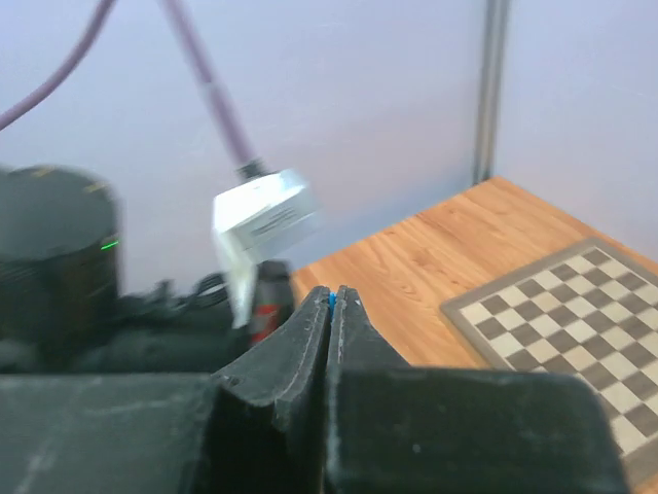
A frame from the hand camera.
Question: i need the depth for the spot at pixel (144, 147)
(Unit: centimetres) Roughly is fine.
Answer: The depth is 57 cm.

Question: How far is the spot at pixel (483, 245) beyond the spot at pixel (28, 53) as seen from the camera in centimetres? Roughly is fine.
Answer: Around 26 cm deeper.

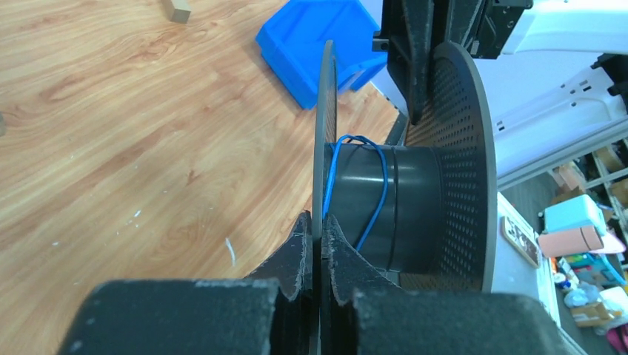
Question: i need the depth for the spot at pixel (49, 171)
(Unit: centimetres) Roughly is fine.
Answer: The depth is 30 cm.

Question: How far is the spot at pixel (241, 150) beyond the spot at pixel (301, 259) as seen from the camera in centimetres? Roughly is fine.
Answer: Around 35 cm deeper.

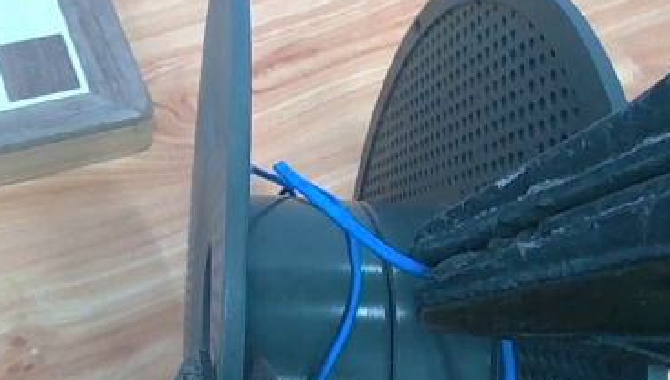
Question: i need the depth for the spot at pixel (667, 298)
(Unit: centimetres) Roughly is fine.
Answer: The depth is 10 cm.

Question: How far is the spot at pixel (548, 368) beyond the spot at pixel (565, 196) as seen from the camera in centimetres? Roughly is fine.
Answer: Around 6 cm deeper.

